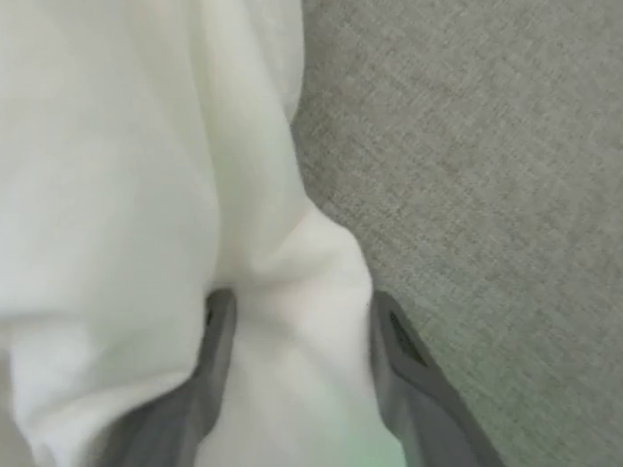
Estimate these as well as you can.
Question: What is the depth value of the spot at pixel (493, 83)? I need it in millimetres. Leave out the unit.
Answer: 118

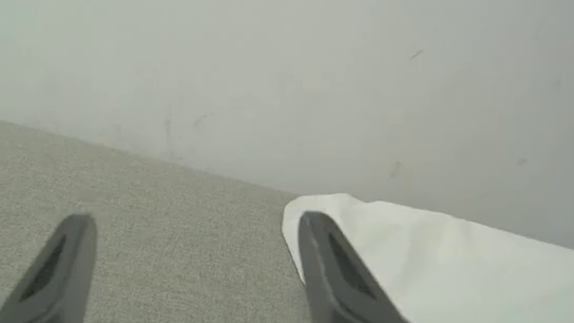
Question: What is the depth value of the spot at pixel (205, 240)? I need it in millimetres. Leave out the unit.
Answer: 349

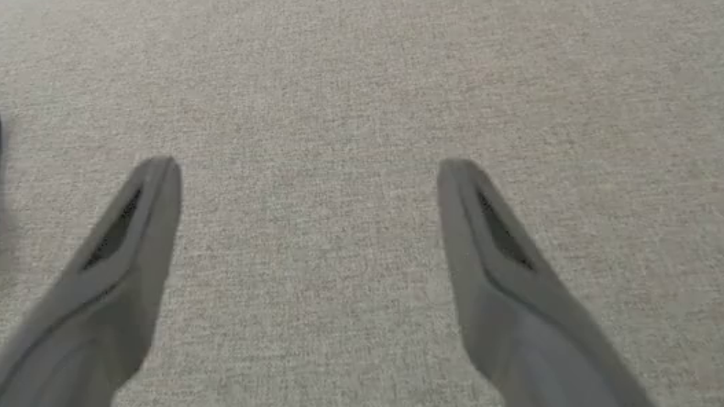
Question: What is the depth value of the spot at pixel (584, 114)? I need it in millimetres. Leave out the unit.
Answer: 257

